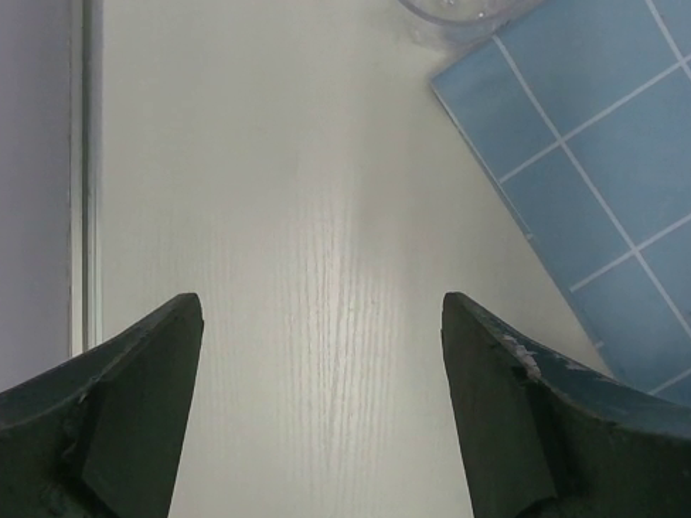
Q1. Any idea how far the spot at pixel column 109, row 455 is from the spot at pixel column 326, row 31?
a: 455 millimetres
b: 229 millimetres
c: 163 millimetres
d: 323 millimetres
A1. d

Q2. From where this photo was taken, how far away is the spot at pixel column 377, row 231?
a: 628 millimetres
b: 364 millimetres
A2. b

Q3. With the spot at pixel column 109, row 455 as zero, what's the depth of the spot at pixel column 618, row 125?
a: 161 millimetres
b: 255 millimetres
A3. b

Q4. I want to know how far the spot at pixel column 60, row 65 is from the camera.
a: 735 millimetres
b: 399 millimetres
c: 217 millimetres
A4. b

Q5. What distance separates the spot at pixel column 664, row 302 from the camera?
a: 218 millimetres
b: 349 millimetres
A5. b

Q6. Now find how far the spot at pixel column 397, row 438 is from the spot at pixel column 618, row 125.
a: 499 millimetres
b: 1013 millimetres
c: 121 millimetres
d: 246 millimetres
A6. d

